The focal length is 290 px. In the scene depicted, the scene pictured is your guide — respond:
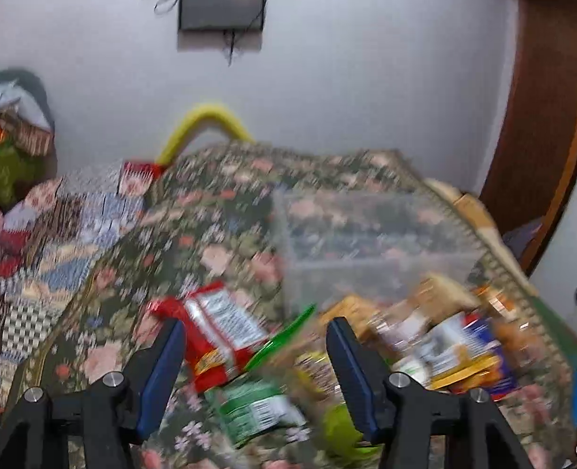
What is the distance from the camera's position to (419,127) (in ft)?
5.576

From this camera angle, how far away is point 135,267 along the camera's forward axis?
14.39 inches

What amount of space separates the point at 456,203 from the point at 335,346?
61.3 centimetres

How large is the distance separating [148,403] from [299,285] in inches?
8.85

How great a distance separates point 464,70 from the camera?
1498 millimetres

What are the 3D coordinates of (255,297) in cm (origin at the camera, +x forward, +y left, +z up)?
(33.6, 3.9, -7.5)

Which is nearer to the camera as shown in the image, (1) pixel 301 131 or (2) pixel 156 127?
(2) pixel 156 127

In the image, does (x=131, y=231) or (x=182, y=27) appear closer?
(x=131, y=231)

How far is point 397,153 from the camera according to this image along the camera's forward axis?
2.573ft

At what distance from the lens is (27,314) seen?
34.9 cm

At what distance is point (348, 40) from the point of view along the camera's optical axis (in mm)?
1291

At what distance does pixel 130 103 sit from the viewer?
1200mm

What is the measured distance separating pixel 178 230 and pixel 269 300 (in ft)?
0.543

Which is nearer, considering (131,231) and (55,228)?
(131,231)

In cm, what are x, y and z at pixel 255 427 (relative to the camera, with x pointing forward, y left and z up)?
(18.5, 2.2, -14.7)

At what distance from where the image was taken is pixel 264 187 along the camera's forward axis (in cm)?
50.9

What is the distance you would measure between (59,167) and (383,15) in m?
2.030

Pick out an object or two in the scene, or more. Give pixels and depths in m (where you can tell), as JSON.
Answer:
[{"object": "red packet", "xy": [219, 326], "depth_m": 0.262}, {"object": "clear plastic bin", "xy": [370, 236]}, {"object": "green packet", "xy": [257, 407], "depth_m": 0.195}, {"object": "patchwork quilt", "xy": [20, 265], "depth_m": 0.492}]
